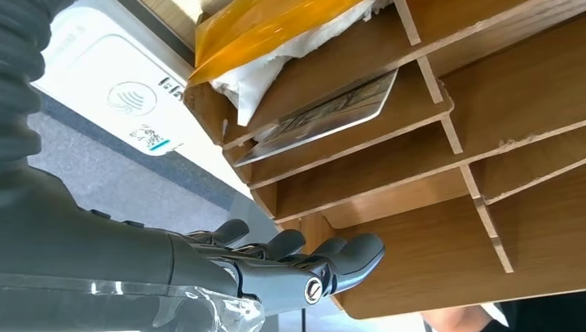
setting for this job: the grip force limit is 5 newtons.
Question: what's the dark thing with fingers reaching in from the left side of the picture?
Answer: a robot hand

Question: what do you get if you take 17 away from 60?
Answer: 43

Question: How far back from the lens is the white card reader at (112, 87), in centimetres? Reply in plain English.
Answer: Approximately 20.2 cm.

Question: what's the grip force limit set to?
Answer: 5 newtons

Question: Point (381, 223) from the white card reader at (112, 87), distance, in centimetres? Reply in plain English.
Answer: Around 18.8 cm.

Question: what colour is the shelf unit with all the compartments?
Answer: brown

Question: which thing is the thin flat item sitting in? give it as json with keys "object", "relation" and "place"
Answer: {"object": "thin flat item", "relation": "in", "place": "shelf compartment"}

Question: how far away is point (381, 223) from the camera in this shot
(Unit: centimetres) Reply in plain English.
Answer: I'd say 23.5 cm.

